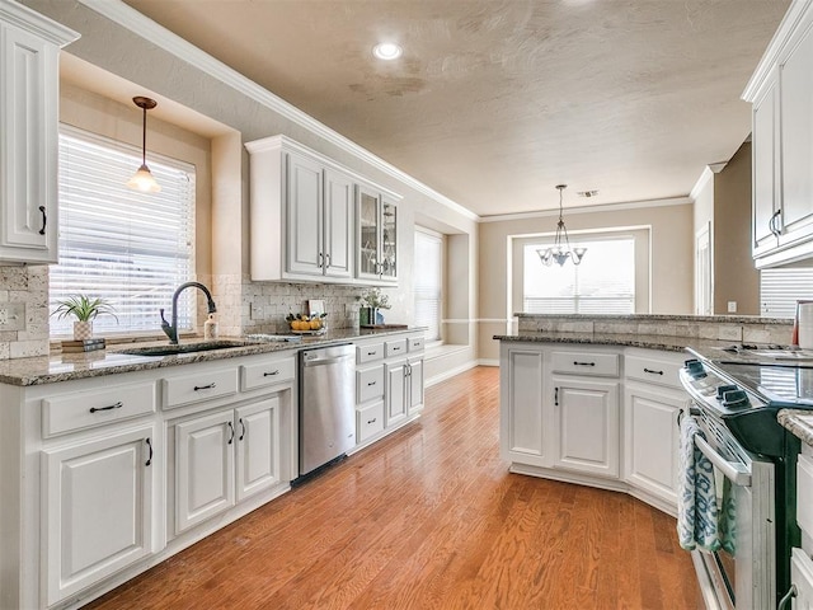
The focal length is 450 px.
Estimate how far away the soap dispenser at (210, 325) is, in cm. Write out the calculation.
Edge pixels: (210, 313), (210, 340)
Real span ≈ 16.7 cm
Span in the image = 340 - 313 = 27 px
Distance from the camera = focal length × real span / span in the image = 450 × 16.7 / 27 = 278.3 cm
